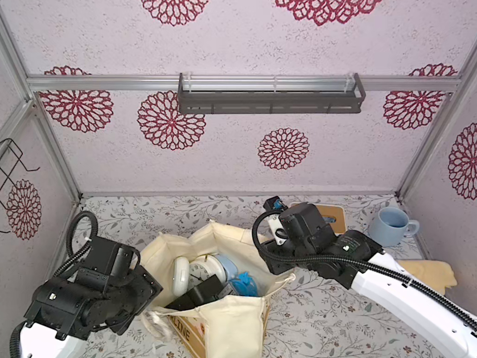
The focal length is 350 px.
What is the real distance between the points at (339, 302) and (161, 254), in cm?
52.3
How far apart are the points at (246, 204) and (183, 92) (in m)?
0.43
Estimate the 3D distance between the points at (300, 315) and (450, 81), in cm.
76.6
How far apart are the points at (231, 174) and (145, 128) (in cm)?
33.1
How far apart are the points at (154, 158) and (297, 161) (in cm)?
48.8
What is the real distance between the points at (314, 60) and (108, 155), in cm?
69.4
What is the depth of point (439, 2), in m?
0.81
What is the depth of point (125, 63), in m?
0.92
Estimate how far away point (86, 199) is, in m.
1.24
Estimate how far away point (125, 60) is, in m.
0.91
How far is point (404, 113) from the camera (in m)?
1.04
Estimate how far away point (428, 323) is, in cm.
46.2
